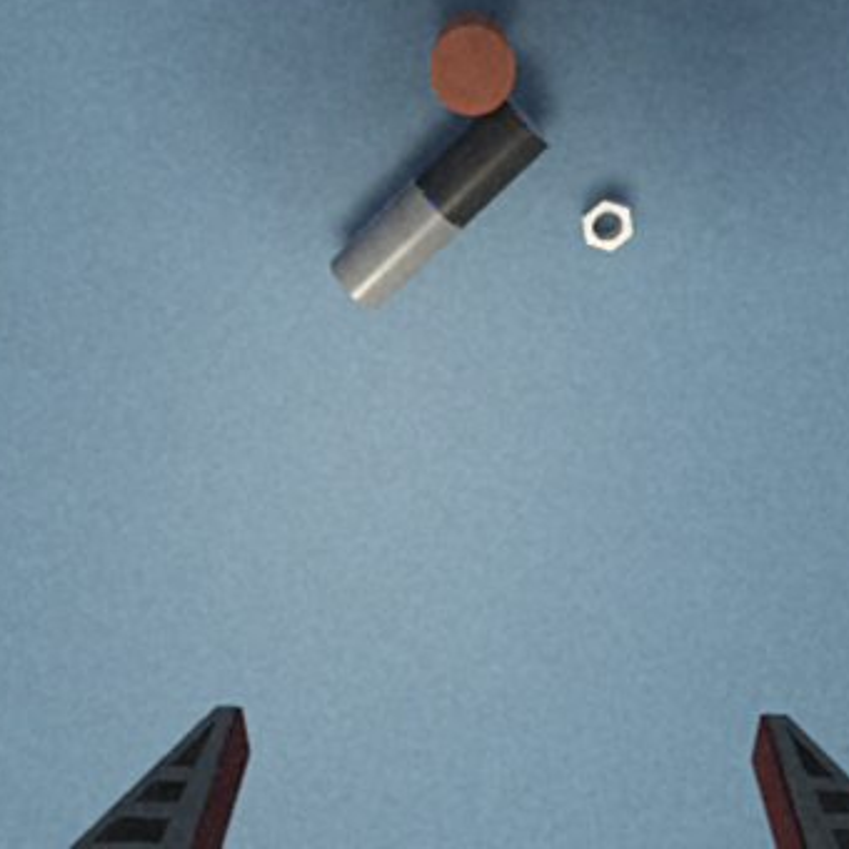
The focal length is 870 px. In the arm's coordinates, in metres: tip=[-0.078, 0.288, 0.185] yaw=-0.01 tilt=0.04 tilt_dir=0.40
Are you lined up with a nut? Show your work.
Nut: at (613, 235)
Where the gripper would land: (487, 398)
Offset right in the picture ≈ 0.028 m
Offset up in the picture ≈ 0.041 m
Picture right, in the arm's axes = (cos(yaw), sin(yaw)) = (cos(-0.01), sin(-0.01)) = (1.000, -0.010)
Picture up, in the arm's axes = (-sin(yaw), cos(yaw)) = (0.010, 1.000)
Move = offset right × picture right + offset up × picture up = 0.028 × (1.000, -0.010) + 0.041 × (0.010, 1.000) = (0.028, 0.041) m
New position = tip + move = (-0.078, 0.288) + (0.028, 0.041) = (-0.050, 0.329) m
Length of the move = √(0.028² + 0.041²) = 0.050 m
Lined up (within 0.02 m)? 0.050 ≥ 0.02, so no
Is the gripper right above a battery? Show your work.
Battery: at (438, 203)
Where the gripper would land: (487, 398)
Offset right in the picture ≈ -0.010 m
Offset up in the picture ≈ 0.052 m
Picture right, in the arm's axes = (cos(yaw), sin(yaw)) = (cos(-0.01), sin(-0.01)) = (1.000, -0.010)
Picture up, in the arm's axes = (-sin(yaw), cos(yaw)) = (0.010, 1.000)
Move = offset right × picture right + offset up × picture up = -0.010 × (1.000, -0.010) + 0.052 × (0.010, 1.000) = (-0.009, 0.052) m
New position = tip + move = (-0.078, 0.288) + (-0.009, 0.052) = (-0.087, 0.340) m
Length of the move = √((-0.009)² + 0.052²) = 0.053 m
Lined up (within 0.02 m)? 0.053 ≥ 0.02, so no
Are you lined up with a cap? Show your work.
Cap: at (470, 63)
Where the gripper would land: (487, 398)
Offset right in the picture ≈ -0.003 m
Offset up in the picture ≈ 0.080 m
Picture right, in the arm's axes = (cos(yaw), sin(yaw)) = (cos(-0.01), sin(-0.01)) = (1.000, -0.010)
Picture up, in the arm's axes = (-sin(yaw), cos(yaw)) = (0.010, 1.000)
Move = offset right × picture right + offset up × picture up = -0.003 × (1.000, -0.010) + 0.080 × (0.010, 1.000) = (-0.002, 0.080) m
New position = tip + move = (-0.078, 0.288) + (-0.002, 0.080) = (-0.080, 0.368) m
Length of the move = √((-0.002)² + 0.080²) = 0.080 m
Lined up (within 0.02 m)? 0.080 ≥ 0.02, so no
